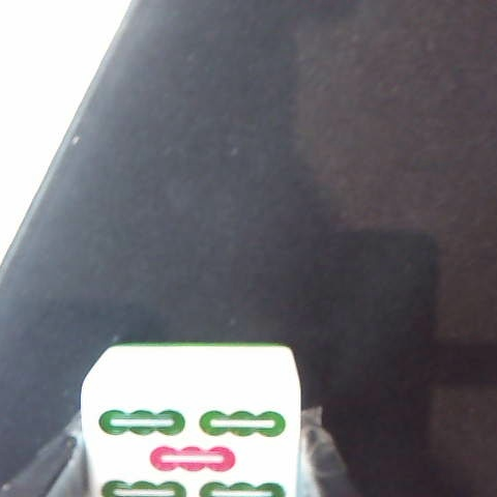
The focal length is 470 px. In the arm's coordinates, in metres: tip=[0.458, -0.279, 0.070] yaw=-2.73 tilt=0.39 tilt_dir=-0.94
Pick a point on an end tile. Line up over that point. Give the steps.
End tile: at (192, 434)
Where the gripper would land: (193, 438)
Gap right in the picture ≈ 0.000 m
Gap up in the picture ≈ 0.002 m
Picture right, in the arm's axes = (cos(yaw), sin(yaw)) = (cos(-2.73), sin(-2.73)) = (-0.916, -0.400)
Picture up, in the arm's axes = (-sin(yaw), cos(yaw)) = (0.400, -0.916)
Move = gap right × picture right + gap up × picture up = 0.000 × (-0.916, -0.400) + 0.002 × (0.400, -0.916) = (0.001, -0.002) m
Target = tip + move = (0.458, -0.279) + (0.001, -0.002) = (0.459, -0.281) m
Distance to move = √(0.001² + (-0.002)²) = 0.002 m
Already lined up (within 0.02 m)? 0.002 < 0.02, so yes
